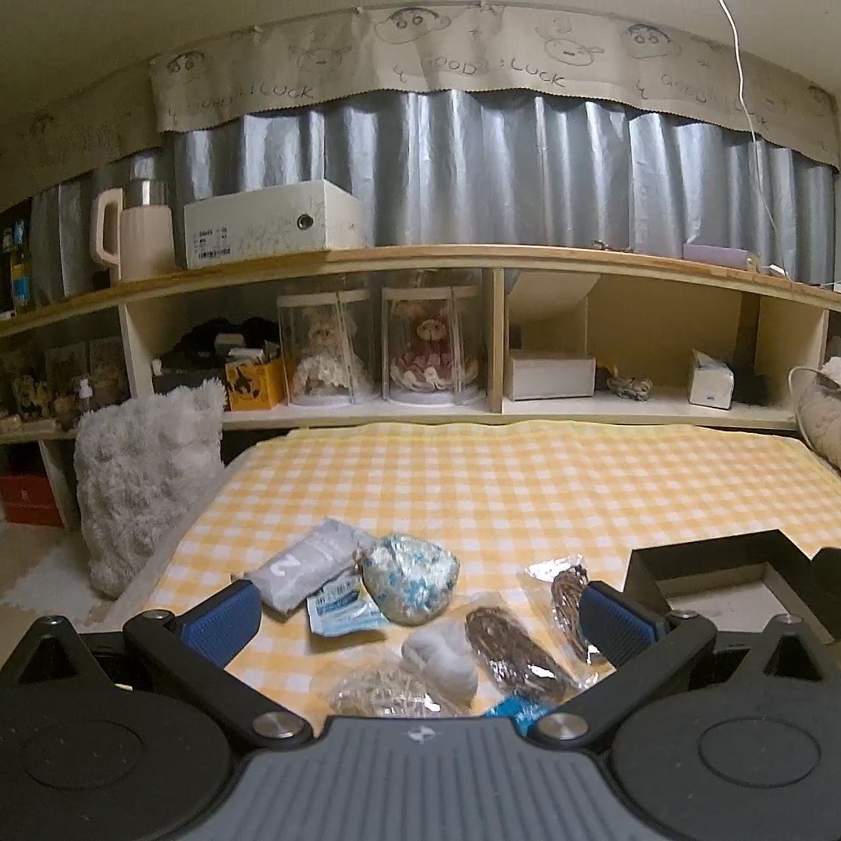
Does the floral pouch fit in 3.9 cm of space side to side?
No
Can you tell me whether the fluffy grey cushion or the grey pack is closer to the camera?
grey pack
